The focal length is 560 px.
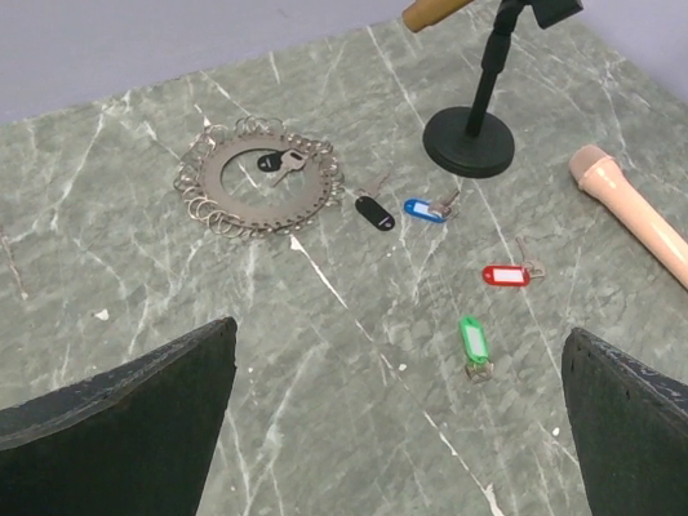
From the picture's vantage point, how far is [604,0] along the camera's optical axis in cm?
83.3

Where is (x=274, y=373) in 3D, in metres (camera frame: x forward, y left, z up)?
(0.479, 0.057, -0.097)

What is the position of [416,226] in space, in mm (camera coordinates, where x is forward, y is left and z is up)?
(581, -77, 33)

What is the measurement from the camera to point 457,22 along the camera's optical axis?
2.678 ft

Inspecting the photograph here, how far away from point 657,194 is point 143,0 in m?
0.62

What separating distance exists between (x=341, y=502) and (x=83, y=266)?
311 mm

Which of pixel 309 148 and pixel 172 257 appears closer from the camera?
pixel 172 257

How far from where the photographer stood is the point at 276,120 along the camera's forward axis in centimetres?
66.4

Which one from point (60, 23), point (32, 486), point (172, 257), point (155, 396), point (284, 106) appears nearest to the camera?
point (32, 486)

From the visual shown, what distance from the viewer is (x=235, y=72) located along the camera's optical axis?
0.71 meters

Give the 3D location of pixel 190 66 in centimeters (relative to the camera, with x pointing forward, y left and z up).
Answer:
(70.2, 18.1, 23.0)

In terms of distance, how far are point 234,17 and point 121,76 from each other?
0.480ft

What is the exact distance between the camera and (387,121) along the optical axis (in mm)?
676

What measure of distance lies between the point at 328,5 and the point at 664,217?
50.4cm

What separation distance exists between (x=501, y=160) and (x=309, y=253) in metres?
0.25

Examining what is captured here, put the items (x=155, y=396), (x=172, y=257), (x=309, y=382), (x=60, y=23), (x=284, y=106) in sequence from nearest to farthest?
1. (x=155, y=396)
2. (x=309, y=382)
3. (x=172, y=257)
4. (x=60, y=23)
5. (x=284, y=106)

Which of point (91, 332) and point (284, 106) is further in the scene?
point (284, 106)

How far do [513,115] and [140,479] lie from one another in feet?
2.25

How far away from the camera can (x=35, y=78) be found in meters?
0.62

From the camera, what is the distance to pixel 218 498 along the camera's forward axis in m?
0.42

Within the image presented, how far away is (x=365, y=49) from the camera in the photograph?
0.76 metres

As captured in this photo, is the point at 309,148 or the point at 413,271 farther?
the point at 309,148

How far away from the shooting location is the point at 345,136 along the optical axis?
2.151ft
